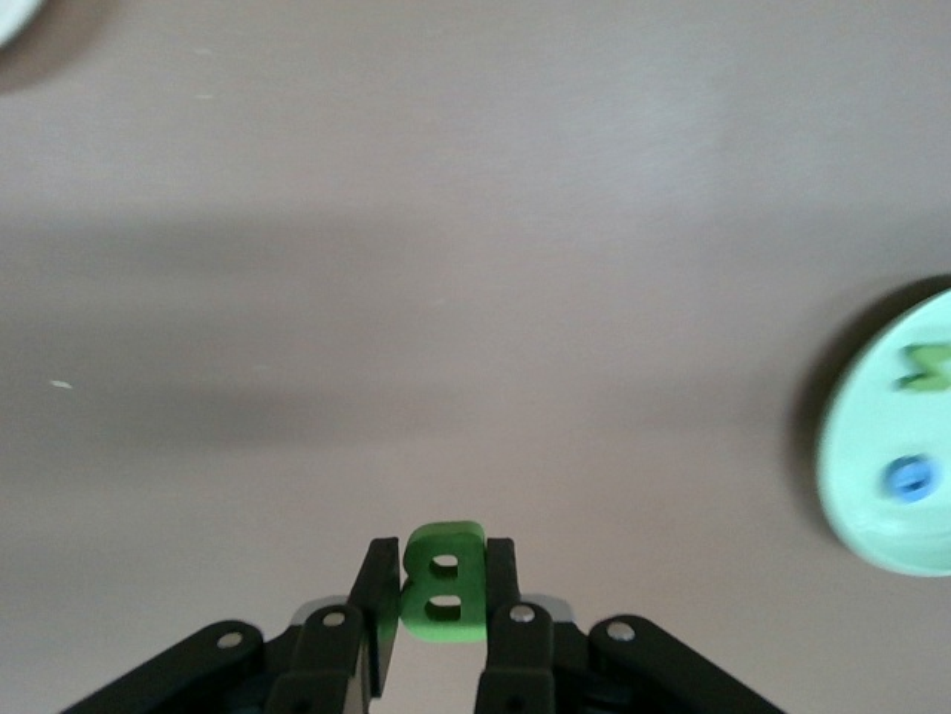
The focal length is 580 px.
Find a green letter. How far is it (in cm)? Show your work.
Location: (443, 591)
Edges: (443, 522), (443, 640)
Span in the image = 640 - 522 = 118 px
Physical span ≈ 3.0 cm
Depth = focal length × physical span / span in the image = 580 × 3.0 / 118 = 14.7 cm
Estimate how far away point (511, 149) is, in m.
0.30
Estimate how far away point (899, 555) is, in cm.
37.5
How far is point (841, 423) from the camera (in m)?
0.35
